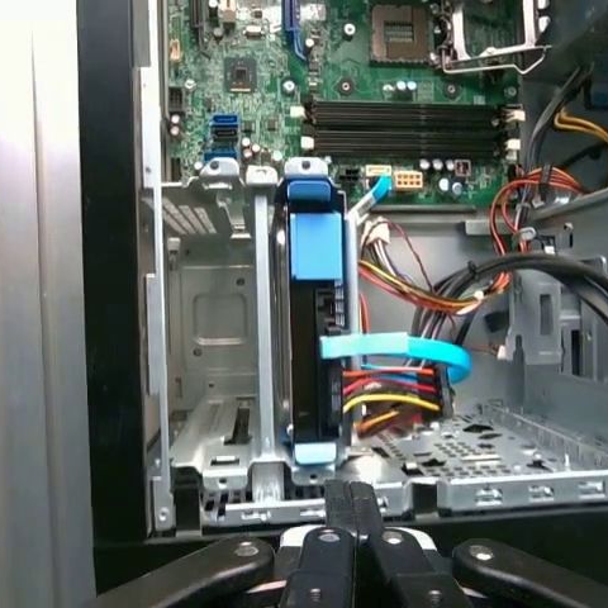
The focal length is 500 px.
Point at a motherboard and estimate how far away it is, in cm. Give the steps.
Pixel: (337, 81)
Endpoints: (166, 102), (516, 102)
Span in pixels = 516 - 166 = 350 px
Physical span ≈ 24.9 cm
Depth = focal length · physical span / span in pixels = 500 · 24.9 / 350 = 35.6 cm
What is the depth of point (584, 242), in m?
0.30
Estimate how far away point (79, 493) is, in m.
0.36
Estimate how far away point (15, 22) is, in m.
0.35
